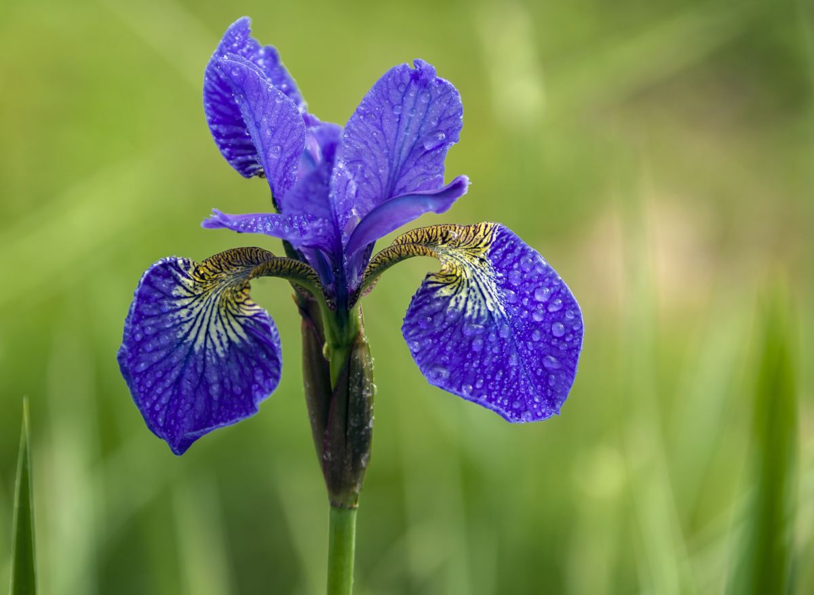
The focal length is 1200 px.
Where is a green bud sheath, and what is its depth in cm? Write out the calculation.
Location: (338, 400)
Edges: (312, 299), (349, 507)
Span in the image = sqrt((349 - 312)^2 + (507 - 299)^2) = 211 px
True span ≈ 3.4 cm
Depth = focal length * true span / span in the image = 1200 * 3.4 / 211 = 19.3 cm
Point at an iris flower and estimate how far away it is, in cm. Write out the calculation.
Location: (334, 265)
Edges: (159, 261), (578, 306)
Span in the image = sqrt((578 - 159)^2 + (306 - 261)^2) = 421 px
True span ≈ 6.9 cm
Depth = focal length * true span / span in the image = 1200 * 6.9 / 421 = 19.7 cm
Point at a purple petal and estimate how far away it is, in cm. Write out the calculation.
Location: (198, 346)
Edges: (182, 453), (212, 257)
Span in the image = sqrt((212 - 182)^2 + (453 - 257)^2) = 198 px
True span ≈ 3.2 cm
Depth = focal length * true span / span in the image = 1200 * 3.2 / 198 = 19.4 cm
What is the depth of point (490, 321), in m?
0.194
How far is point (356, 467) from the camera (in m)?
0.191
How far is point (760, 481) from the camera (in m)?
0.205
